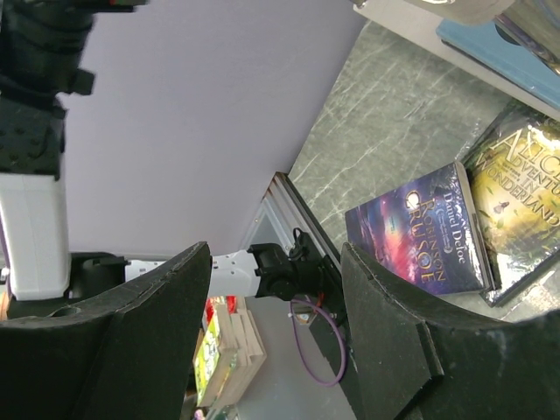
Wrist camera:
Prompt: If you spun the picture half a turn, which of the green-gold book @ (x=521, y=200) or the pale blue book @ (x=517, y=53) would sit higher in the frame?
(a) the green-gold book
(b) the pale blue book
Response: a

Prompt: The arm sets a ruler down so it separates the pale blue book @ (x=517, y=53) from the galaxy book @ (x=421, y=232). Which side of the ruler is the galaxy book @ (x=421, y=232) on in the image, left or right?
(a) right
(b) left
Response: b

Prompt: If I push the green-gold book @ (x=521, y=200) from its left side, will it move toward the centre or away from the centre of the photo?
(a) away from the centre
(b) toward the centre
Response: a

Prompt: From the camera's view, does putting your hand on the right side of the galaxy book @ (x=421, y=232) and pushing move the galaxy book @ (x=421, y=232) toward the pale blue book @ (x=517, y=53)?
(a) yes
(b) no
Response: b

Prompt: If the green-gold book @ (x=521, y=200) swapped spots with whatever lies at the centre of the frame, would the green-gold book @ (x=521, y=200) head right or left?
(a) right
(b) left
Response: b

